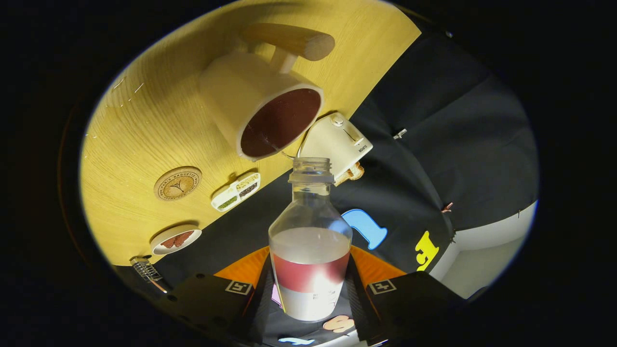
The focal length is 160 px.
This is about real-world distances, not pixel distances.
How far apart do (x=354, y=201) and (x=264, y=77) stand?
79.7 centimetres

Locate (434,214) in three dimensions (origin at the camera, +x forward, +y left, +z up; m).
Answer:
(0.931, -0.944, -0.309)

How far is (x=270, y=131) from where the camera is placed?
0.134 m

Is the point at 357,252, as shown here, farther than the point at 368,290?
Yes

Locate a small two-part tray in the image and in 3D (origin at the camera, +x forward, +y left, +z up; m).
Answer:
[236, 192], at (0.358, 0.189, -0.035)

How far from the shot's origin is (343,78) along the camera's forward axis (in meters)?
0.283

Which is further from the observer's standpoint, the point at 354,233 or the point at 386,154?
the point at 386,154

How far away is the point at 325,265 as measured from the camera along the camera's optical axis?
0.090 metres

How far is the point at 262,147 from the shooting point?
0.412 feet

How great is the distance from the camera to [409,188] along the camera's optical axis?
946 mm

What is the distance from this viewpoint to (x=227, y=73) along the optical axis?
7.0 centimetres

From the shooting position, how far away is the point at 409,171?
3.310ft

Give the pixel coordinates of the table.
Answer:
[144, 121]

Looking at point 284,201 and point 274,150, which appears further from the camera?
point 284,201

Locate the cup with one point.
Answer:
(262, 108)

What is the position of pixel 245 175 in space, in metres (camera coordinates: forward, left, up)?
(0.357, 0.163, 0.011)

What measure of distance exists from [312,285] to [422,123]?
1157mm

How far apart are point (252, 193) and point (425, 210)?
1.120m

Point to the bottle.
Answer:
(310,241)

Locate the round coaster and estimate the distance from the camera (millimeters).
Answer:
(177, 183), 172 millimeters

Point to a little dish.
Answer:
(176, 239)

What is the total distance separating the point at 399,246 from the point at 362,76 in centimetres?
96.7

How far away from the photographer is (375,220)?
31.01 inches
